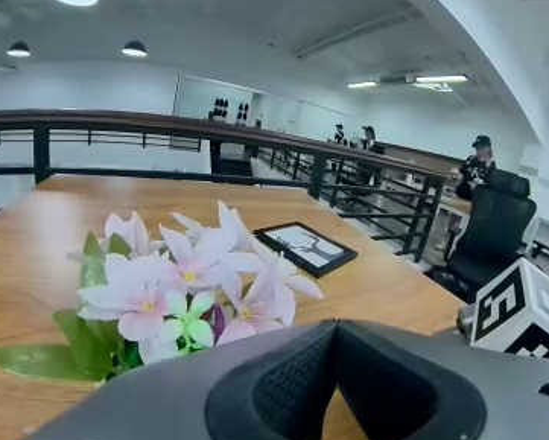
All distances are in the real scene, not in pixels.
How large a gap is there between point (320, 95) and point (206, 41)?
10.166 feet

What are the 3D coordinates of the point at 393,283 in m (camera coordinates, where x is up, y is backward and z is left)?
(-0.139, -0.429, -0.244)

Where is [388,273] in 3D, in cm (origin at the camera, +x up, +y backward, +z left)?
(-12.5, -46.8, -25.4)

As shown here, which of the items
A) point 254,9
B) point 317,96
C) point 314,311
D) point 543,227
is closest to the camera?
point 314,311

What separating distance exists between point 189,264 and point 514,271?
23.1cm

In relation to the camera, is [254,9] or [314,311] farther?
[254,9]

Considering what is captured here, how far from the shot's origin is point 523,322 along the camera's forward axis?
8.3 cm

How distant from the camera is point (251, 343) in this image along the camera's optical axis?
8.7 cm

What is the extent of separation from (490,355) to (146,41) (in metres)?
6.320

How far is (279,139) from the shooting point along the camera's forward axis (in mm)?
1041

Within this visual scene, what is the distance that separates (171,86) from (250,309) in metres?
6.464

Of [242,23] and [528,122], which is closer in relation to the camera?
[528,122]

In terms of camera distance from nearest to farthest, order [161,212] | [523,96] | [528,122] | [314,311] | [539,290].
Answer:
[539,290], [314,311], [161,212], [523,96], [528,122]

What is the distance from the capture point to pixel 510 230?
112.1 centimetres

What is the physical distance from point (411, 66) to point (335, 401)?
19.237ft

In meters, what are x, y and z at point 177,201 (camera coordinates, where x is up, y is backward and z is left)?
(0.052, -0.682, 0.289)

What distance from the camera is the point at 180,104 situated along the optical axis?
5.615 metres

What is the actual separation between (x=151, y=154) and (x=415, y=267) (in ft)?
17.622

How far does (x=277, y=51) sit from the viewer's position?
16.277ft

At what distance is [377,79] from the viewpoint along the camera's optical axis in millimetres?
4619

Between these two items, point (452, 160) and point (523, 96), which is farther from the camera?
point (452, 160)

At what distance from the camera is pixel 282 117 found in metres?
5.731

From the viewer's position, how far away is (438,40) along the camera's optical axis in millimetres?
2567
